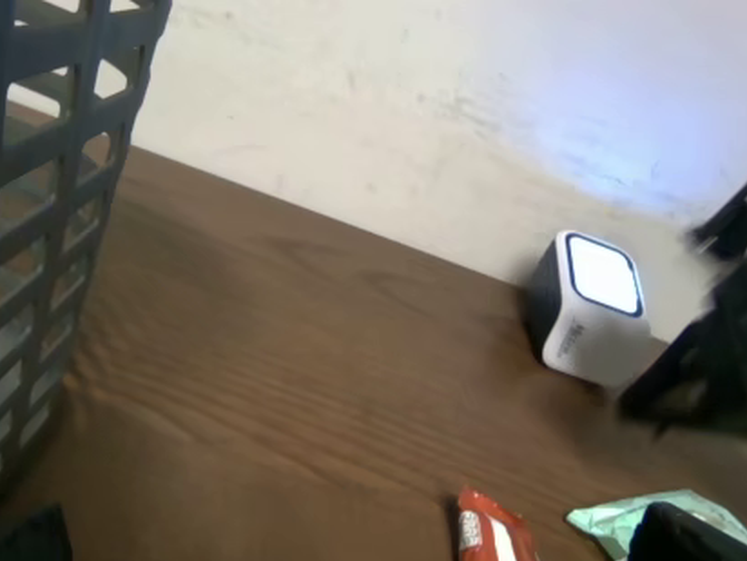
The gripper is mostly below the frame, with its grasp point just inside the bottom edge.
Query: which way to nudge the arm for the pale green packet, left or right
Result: Right.
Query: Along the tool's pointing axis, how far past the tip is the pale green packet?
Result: ~20.0 cm.
